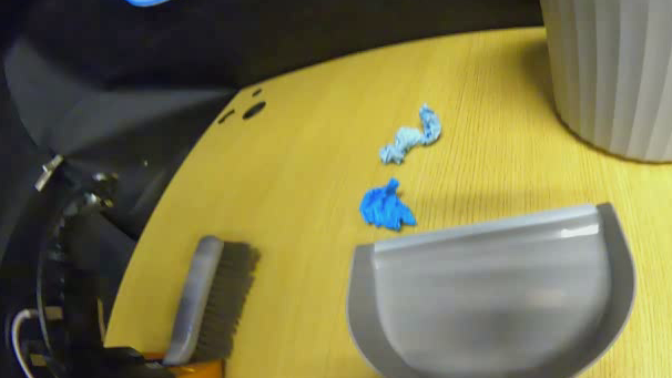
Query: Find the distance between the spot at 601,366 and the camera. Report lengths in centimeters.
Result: 13.8 centimeters or so.
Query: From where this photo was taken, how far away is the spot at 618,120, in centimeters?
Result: 20.0 centimeters or so.
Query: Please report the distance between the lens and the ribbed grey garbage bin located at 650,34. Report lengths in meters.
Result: That's 0.133 meters.
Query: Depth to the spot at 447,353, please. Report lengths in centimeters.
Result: Looks like 19.9 centimeters.
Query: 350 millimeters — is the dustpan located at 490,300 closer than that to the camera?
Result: yes
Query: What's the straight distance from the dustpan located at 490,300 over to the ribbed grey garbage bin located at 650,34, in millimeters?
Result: ~228 millimeters
